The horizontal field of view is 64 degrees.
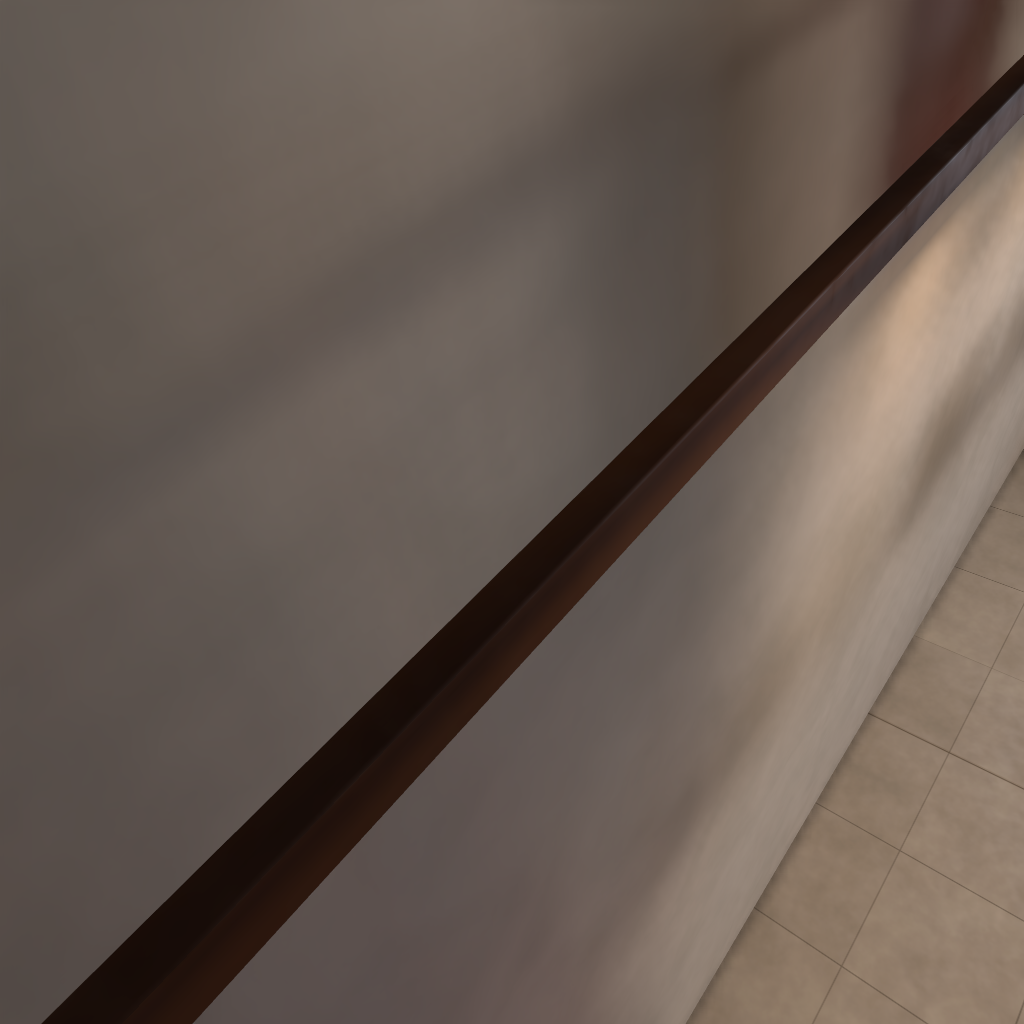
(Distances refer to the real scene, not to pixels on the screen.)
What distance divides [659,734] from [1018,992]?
1.973 metres

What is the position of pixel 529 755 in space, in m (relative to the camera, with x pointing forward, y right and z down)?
(1.009, 0.022, 0.300)

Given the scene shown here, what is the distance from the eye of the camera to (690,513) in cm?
112.7

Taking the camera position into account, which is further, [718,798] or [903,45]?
[718,798]

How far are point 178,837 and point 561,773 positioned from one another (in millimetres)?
600

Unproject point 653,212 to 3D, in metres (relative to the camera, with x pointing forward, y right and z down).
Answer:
(0.793, 0.137, -0.290)

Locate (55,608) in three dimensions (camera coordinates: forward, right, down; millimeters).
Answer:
(467, -261, 55)

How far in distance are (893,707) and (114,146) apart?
11.032ft

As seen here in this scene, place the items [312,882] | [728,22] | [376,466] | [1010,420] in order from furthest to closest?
[1010,420] > [728,22] > [376,466] > [312,882]

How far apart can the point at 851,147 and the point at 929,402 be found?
1.123m

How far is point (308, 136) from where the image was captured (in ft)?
1.588

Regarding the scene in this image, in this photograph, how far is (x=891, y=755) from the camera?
9.939 ft

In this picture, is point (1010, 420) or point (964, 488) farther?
point (1010, 420)

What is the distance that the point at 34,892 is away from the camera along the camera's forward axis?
1.722 ft

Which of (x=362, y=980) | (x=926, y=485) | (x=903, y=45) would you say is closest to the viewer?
(x=362, y=980)

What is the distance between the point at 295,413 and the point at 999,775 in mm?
3183

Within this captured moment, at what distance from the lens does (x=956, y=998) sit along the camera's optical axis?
8.044 ft

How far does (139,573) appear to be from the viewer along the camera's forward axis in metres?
0.501

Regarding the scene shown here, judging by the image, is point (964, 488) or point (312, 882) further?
point (964, 488)

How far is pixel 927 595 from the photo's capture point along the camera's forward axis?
3.275m

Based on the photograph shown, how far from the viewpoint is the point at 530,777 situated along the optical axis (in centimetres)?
103.4

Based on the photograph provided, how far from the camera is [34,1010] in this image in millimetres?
559

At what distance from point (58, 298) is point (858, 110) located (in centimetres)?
104.5
